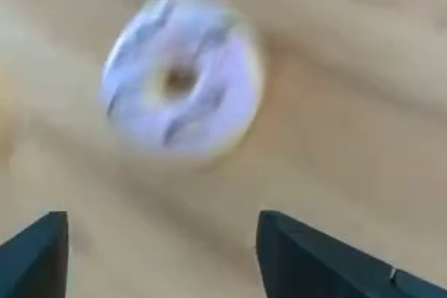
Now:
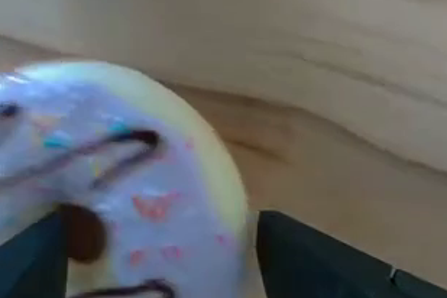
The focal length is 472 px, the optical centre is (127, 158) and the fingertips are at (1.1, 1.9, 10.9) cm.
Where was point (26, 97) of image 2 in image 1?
[177, 1]
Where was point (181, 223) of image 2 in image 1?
[229, 72]
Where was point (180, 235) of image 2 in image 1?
[228, 77]
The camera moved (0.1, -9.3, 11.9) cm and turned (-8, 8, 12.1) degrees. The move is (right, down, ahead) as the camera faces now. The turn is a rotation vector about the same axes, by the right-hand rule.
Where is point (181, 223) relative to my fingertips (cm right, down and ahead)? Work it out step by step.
Same point in image 1: (229, 72)
Lens distortion: small
With the camera's turn undone = (229, 72) rotated by (8, -8, -12.1) degrees = (137, -9)
Parallax in y = -9 - 223 = -232 px
Pixels from centre = -9 - 158 = -167 px
Depth = (focal length · move down - pixels from centre · move ahead) / parallax = (472 · (-9.3) - (-167) · 11.9) / (-232) = (-4389.6 - (-1987.3)) / (-232) = -2402.3 / (-232) = 10.4 cm
Right of the camera = (x - centre x) · depth / focal length = (181 - 127) · 10.4 / 472 = 1.2 cm
Down from the camera = (y - centre y) · depth / focal length = (223 - 158) · 10.4 / 472 = 1.4 cm
Offset = (right, down, depth) - fingertips = (1.2, 1.4, 10.4) - (1.1, 1.9, 10.9) = (0.1, -0.5, -0.5) cm
If I closed now, would that point be between the fingertips? yes
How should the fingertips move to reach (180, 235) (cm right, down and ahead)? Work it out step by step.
Same point in image 1: (228, 77)
Lens distortion: small
With the camera's turn undone = (228, 77) rotated by (8, -8, -12.1) degrees = (137, -4)
Parallax in y = -4 - 235 = -239 px
Pixels from centre = -4 - 158 = -162 px
Depth = (focal length · move down - pixels from centre · move ahead) / parallax = (472 · (-9.3) - (-162) · 11.9) / (-239) = (-4389.6 - (-1927.8)) / (-239) = -2461.8 / (-239) = 10.3 cm
Right of the camera = (x - centre x) · depth / focal length = (180 - 127) · 10.3 / 472 = 1.2 cm
Down from the camera = (y - centre y) · depth / focal length = (235 - 158) · 10.3 / 472 = 1.7 cm
Offset = (right, down, depth) - fingertips = (1.2, 1.7, 10.3) - (1.1, 1.9, 10.9) = (0.1, -0.2, -0.6) cm
If I closed now, would that point be between the fingertips? yes
